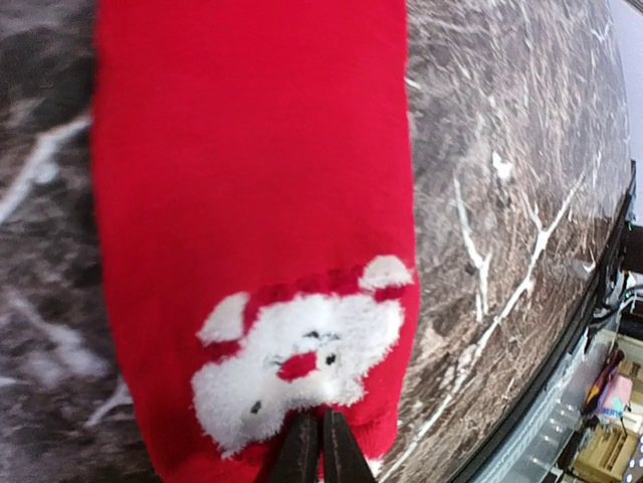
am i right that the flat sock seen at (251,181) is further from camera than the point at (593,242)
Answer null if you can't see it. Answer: no
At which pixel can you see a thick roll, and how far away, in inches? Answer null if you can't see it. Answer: null
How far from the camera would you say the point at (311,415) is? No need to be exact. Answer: 3 inches
